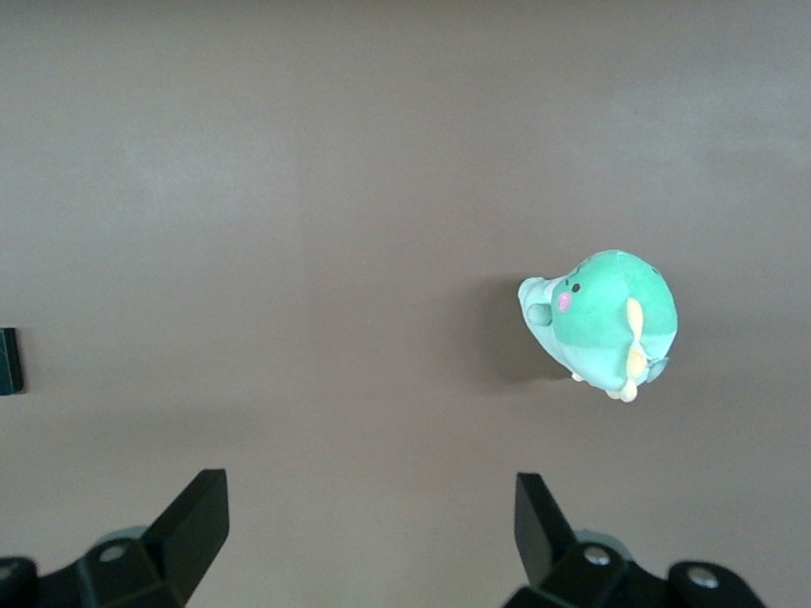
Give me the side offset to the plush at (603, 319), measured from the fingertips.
To line the gripper up with the plush at (603, 319), it needs to move 17.5 cm to the right.
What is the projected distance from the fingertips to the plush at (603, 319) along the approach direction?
The forward distance from the fingertips along the gripper's pointing direction to the plush at (603, 319) is 24.5 cm.
